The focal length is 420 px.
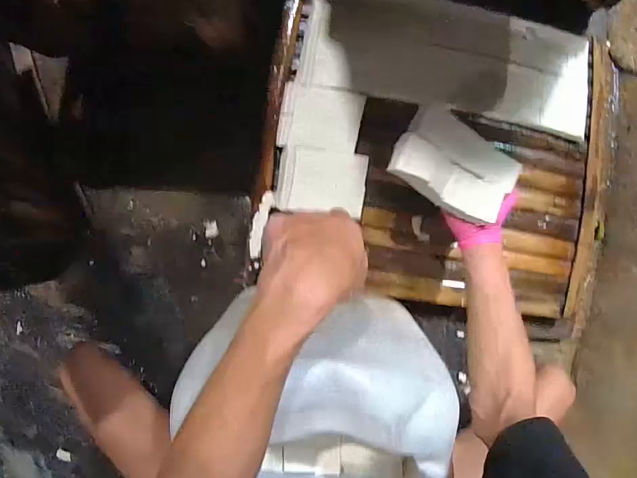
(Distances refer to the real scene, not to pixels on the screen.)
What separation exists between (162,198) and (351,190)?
33.6 cm

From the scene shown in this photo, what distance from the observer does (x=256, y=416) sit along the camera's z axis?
0.878 feet

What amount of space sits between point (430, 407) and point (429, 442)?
0.033 meters

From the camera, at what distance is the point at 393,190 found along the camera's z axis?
0.628 meters

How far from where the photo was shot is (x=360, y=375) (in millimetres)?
330

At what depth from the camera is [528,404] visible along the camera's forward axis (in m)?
0.368

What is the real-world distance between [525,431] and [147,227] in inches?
25.94

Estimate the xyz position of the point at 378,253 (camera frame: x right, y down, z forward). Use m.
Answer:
(0.099, 0.024, 0.690)

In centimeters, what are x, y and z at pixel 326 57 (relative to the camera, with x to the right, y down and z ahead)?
(0.6, -27.5, 59.3)

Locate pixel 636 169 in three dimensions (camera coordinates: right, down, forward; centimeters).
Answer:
(61.8, -14.7, 63.9)

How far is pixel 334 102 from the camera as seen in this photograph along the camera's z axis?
0.603m

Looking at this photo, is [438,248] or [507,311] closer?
[507,311]

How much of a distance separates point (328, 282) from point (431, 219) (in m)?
0.397

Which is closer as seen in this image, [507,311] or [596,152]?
[507,311]

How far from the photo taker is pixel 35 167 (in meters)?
0.690

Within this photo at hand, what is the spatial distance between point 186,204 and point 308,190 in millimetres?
233

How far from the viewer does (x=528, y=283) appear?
2.065ft

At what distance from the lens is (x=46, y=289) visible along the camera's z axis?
28.17 inches

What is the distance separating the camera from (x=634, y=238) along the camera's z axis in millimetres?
650

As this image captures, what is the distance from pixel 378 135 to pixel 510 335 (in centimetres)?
35.0
